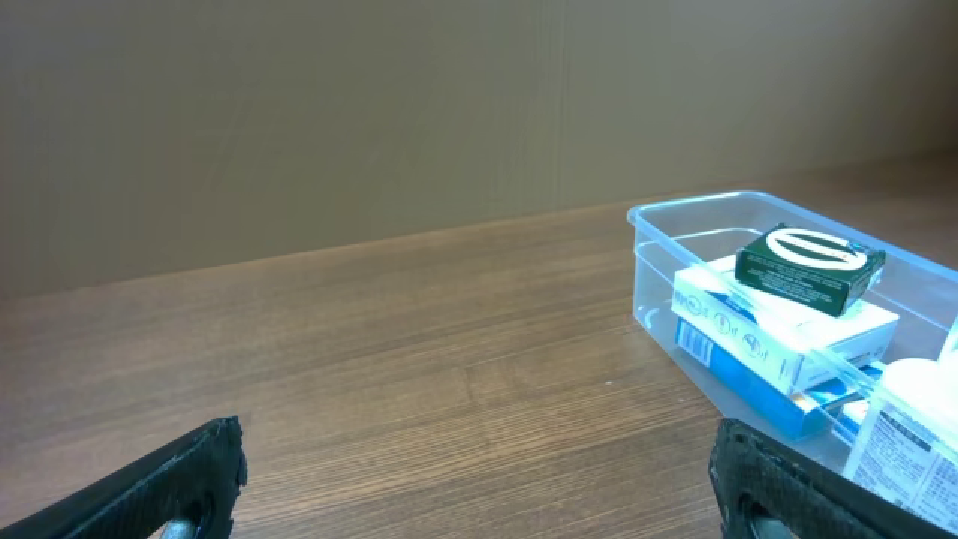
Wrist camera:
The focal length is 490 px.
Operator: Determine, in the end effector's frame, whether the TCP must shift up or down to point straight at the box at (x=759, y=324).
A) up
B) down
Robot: B) down
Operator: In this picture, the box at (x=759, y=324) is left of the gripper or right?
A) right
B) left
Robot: A) right
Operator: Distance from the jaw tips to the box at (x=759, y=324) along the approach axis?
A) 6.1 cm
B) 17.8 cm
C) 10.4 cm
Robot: B) 17.8 cm
